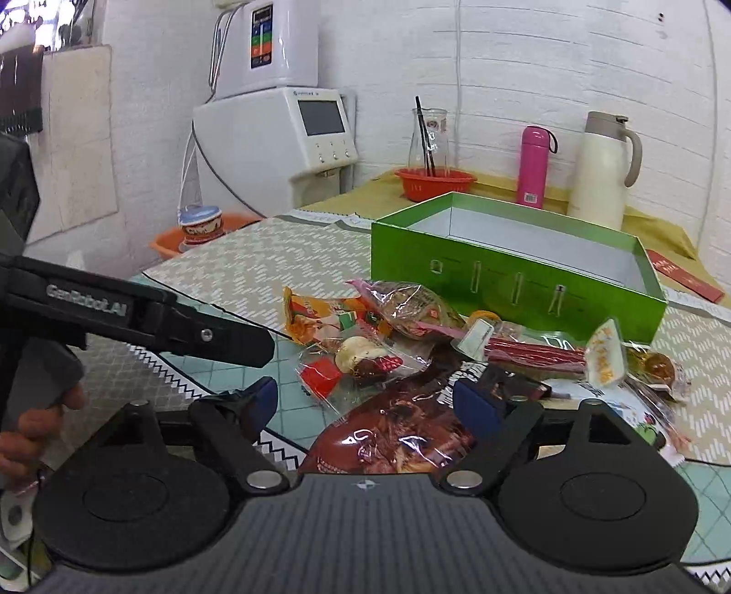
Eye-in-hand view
Question: Tell which is farther away: pixel (438, 444) or pixel (543, 294). Use a full sentence.
Answer: Between pixel (543, 294) and pixel (438, 444), the one that lies farther from the camera is pixel (543, 294).

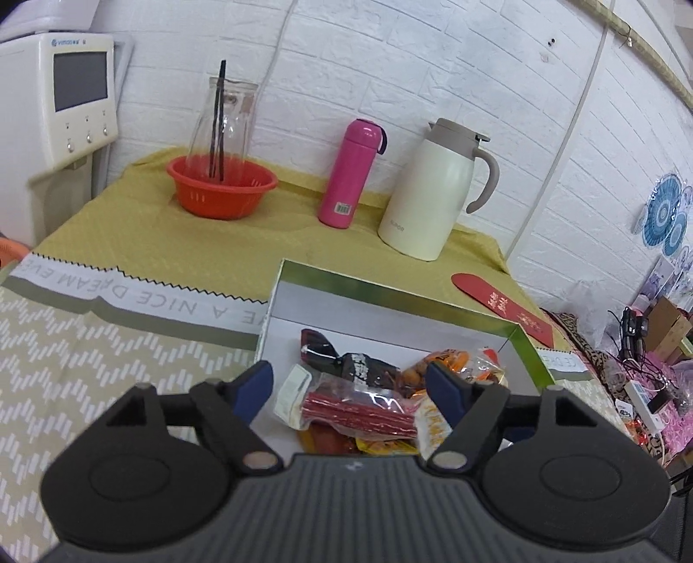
Question: Tell which is farther away: pixel (435, 435) or pixel (88, 208). Use a full sentence.
Answer: Between pixel (88, 208) and pixel (435, 435), the one that lies farther from the camera is pixel (88, 208).

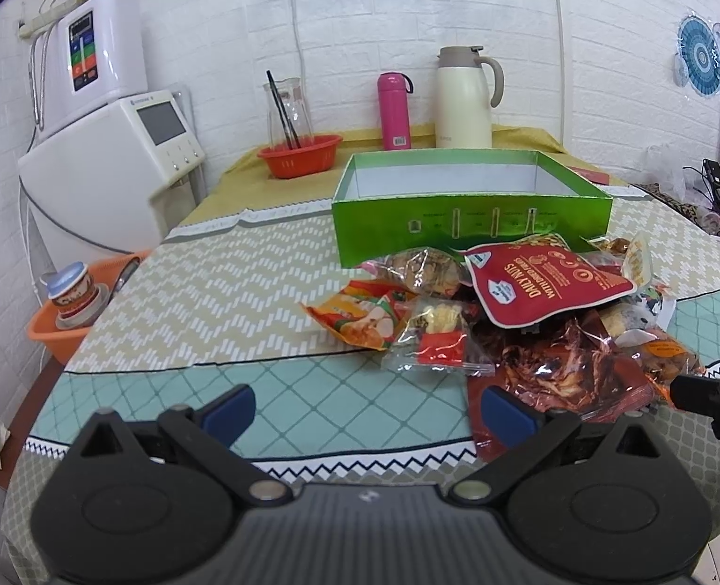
Question: Tell which is farther away: pixel (477, 34) or pixel (613, 265). Use a full sentence.
Answer: Between pixel (613, 265) and pixel (477, 34), the one that lies farther from the camera is pixel (477, 34).

